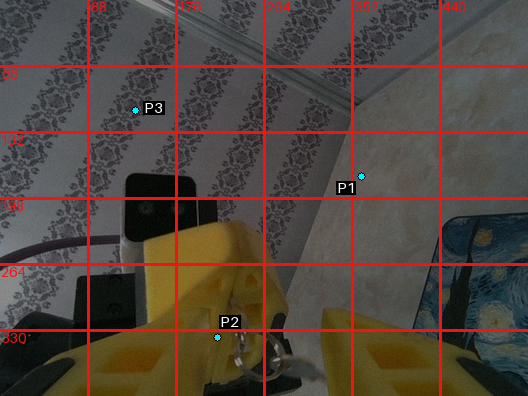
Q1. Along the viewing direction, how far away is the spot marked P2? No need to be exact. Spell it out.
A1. One hundred ten millimetres.

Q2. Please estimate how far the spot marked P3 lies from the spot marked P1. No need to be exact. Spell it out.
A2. Five hundred millimetres.

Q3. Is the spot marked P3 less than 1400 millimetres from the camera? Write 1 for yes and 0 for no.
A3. 1

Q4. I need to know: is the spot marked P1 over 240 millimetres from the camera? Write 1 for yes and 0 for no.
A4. 1

